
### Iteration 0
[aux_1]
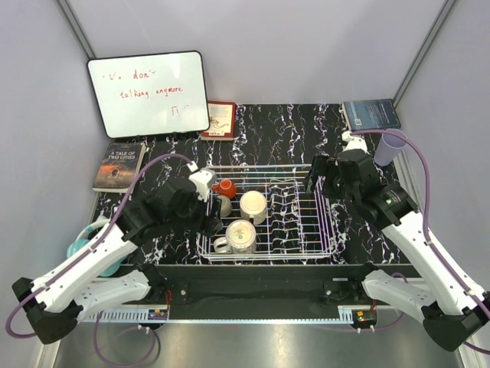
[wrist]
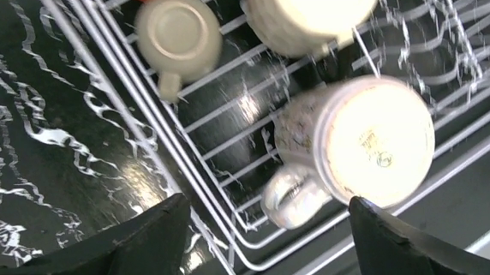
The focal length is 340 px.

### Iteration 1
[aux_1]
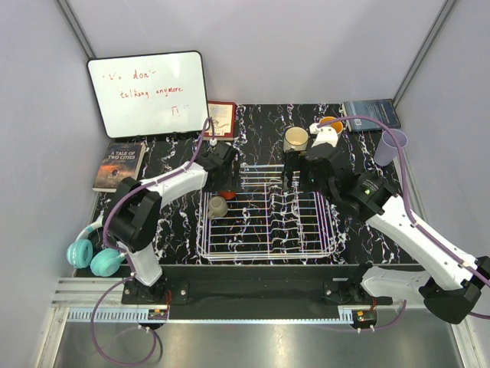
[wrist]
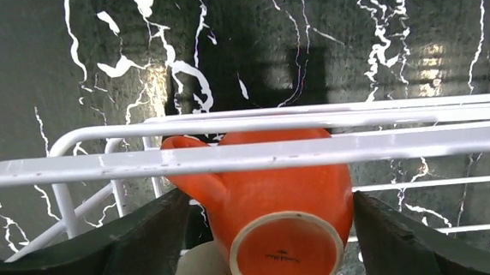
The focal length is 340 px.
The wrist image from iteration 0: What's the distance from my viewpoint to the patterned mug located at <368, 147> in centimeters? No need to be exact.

21 centimetres

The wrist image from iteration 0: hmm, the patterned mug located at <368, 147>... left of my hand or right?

right

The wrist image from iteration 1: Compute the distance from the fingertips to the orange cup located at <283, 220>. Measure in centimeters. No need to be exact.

5 centimetres

